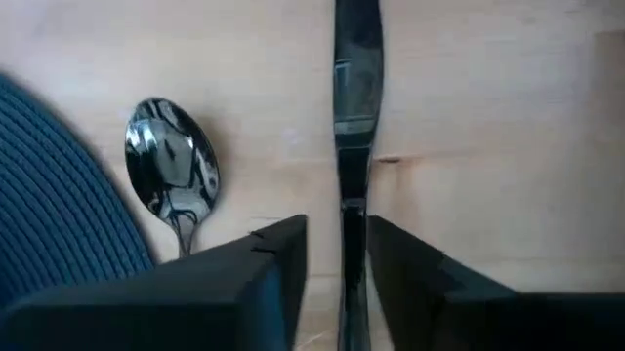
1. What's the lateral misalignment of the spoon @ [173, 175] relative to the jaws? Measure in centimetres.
Looks like 6 cm to the left.
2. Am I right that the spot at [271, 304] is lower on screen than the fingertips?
Yes.
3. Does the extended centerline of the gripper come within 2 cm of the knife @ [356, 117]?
No.
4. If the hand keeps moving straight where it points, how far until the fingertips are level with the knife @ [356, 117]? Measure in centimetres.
Close to 3 cm.
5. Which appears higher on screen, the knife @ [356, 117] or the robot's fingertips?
In the photo, the knife @ [356, 117] appears higher than the robot's fingertips.
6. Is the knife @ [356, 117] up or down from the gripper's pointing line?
It's up.
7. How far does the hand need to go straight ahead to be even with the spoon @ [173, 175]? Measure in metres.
Around 0.02 m forward.
